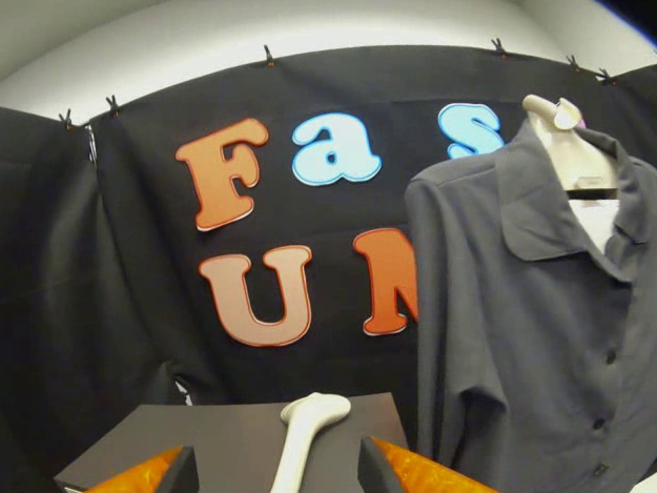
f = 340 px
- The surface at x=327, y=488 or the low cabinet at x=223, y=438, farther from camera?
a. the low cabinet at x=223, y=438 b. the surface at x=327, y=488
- a
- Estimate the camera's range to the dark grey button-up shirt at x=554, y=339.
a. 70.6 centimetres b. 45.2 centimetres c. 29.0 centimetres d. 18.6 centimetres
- c
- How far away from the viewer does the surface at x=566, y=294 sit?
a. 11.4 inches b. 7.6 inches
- a
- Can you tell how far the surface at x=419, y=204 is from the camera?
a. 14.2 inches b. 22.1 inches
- a
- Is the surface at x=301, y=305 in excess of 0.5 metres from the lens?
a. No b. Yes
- b
